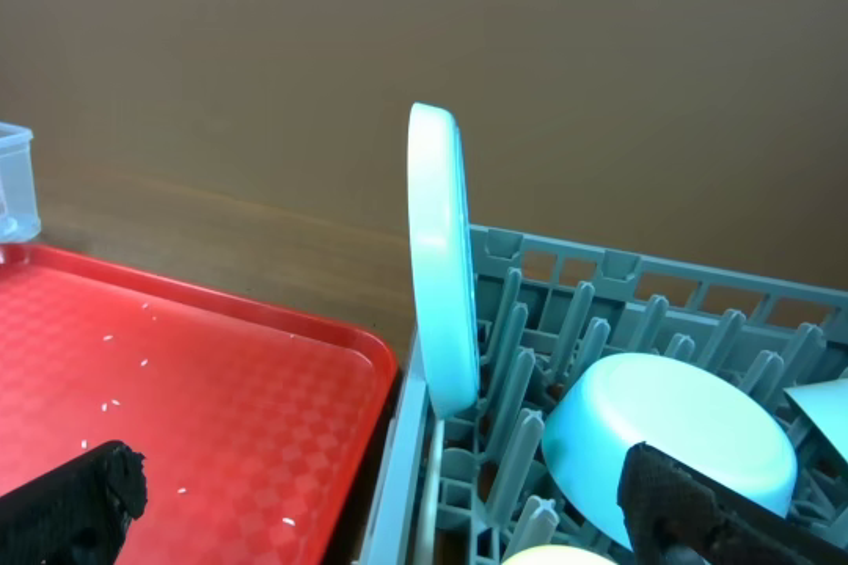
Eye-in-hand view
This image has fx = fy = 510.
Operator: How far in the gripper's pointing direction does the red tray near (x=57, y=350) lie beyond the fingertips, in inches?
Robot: Still 9.6 inches.
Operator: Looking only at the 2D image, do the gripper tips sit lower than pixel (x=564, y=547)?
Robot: No.
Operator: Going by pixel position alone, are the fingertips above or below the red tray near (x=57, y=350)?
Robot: In the picture, the fingertips are below the red tray near (x=57, y=350).
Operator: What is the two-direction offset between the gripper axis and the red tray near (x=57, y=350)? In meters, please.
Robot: In the gripper frame, pointing the fingers straight at the red tray near (x=57, y=350) calls for a shift of 0.238 meters to the left and 0.130 meters down.
